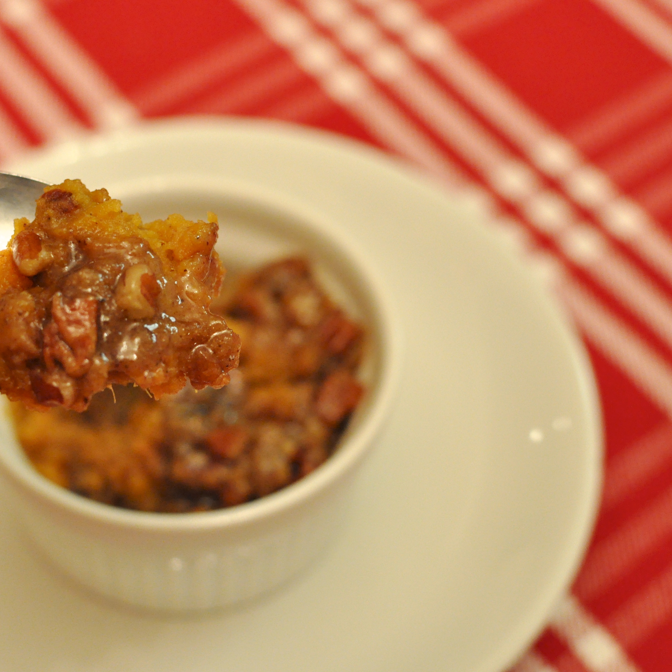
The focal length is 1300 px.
I need to know if the spot at pixel (105, 305) is closer than 40 cm to the camera.
A) Yes
B) No
A)
Say which is nearer to the lens: the white ramekin or the spot at pixel (261, 382).
A) the white ramekin
B) the spot at pixel (261, 382)
A)
Tell me the distance from the camera to the spot at pixel (503, 544).
A) 42.8 cm
B) 27.9 cm
C) 18.2 cm
B)
I'd like the distance from the camera to the spot at pixel (577, 385).
A) 29.4 cm
B) 15.2 cm
A)
